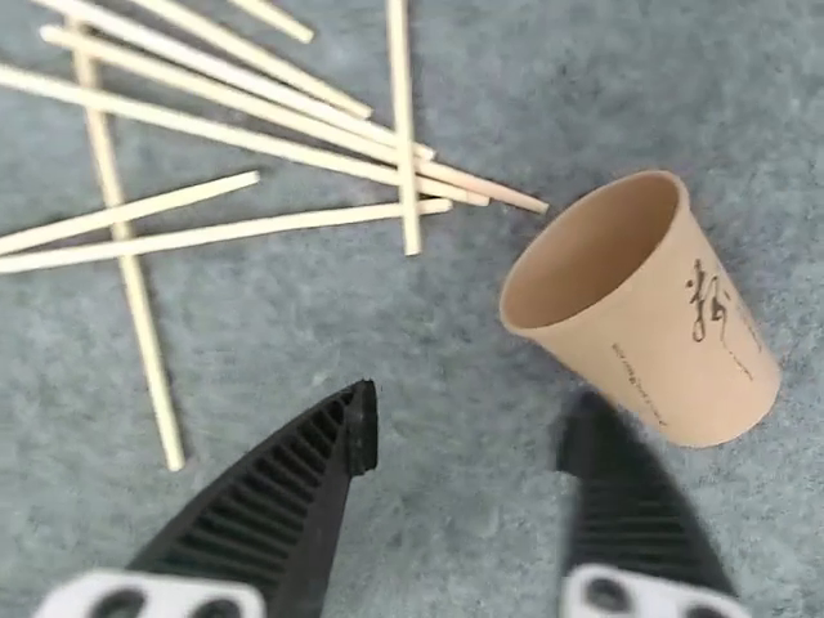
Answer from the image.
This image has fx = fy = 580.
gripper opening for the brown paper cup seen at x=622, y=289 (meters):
0.061
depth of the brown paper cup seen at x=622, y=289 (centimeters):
17.3
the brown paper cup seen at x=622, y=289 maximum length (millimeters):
102
